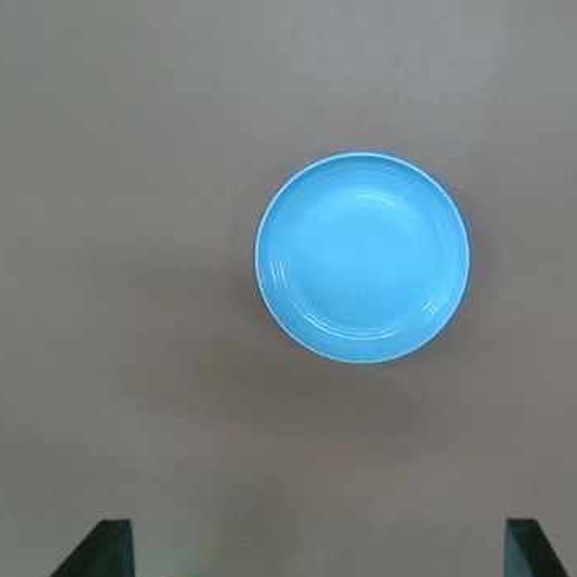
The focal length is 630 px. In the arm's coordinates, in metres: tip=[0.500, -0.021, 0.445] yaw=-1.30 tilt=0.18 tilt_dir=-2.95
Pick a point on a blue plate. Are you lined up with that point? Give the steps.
Blue plate: at (361, 246)
Spot straight below the gripper: (355, 235)
Offset right in the image ≈ 0.006 m
Offset up in the image ≈ -0.010 m
Image right, in the arm's axes = (cos(yaw), sin(yaw)) = (cos(-1.30), sin(-1.30)) = (0.267, -0.964)
Image up, in the arm's axes = (-sin(yaw), cos(yaw)) = (0.964, 0.267)
Move = offset right * image right + offset up * image up = 0.006 * (0.267, -0.964) + (-0.010) * (0.964, 0.267) = (-0.008, -0.008) m
Goal = tip + move = (0.500, -0.021) + (-0.008, -0.008) = (0.492, -0.029) m
Distance to move = sqrt((-0.008)^2 + (-0.008)^2) = 0.011 m
Lined up (within 0.02 m)? 0.011 < 0.02, so yes
